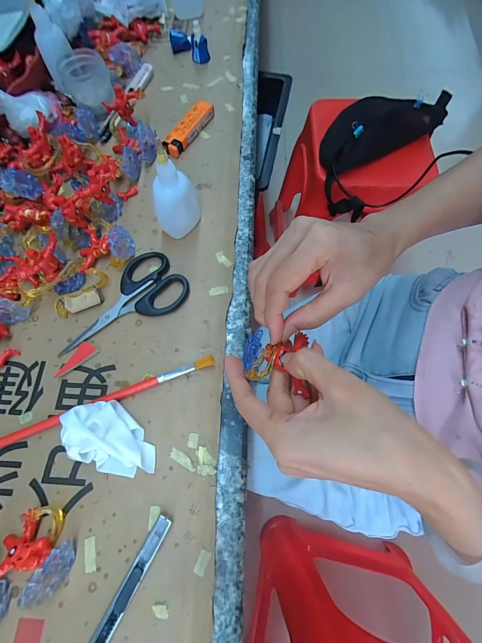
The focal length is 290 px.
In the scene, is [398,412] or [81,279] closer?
[398,412]

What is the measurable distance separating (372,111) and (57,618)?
83.3 centimetres

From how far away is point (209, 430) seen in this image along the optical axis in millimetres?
243

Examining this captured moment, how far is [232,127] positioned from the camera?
361 millimetres

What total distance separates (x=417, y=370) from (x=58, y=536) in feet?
1.111

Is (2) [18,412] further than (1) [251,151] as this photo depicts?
No

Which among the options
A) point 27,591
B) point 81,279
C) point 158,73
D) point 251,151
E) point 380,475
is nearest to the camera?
point 380,475

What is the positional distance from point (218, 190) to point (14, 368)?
0.266m

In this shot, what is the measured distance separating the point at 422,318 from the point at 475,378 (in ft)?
0.272

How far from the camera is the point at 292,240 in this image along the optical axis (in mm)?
205

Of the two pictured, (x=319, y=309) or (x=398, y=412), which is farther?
(x=319, y=309)

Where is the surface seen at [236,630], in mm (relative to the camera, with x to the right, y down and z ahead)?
(-3, 215, 205)

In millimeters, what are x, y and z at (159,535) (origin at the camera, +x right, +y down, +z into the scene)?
(-59, 155, 213)

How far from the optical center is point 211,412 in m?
0.248

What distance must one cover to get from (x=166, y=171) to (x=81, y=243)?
0.126 meters

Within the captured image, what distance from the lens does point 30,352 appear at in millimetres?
268

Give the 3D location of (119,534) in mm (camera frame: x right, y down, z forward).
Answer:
(-90, 159, 219)

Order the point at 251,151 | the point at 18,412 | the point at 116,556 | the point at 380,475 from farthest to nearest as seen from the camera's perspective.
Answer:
the point at 251,151
the point at 18,412
the point at 116,556
the point at 380,475

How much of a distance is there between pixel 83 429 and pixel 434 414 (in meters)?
0.301

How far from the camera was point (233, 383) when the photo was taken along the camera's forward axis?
0.210 m

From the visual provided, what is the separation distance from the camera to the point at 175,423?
24.4 centimetres

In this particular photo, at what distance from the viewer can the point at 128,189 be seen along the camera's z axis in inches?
12.90

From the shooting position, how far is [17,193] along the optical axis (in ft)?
0.962
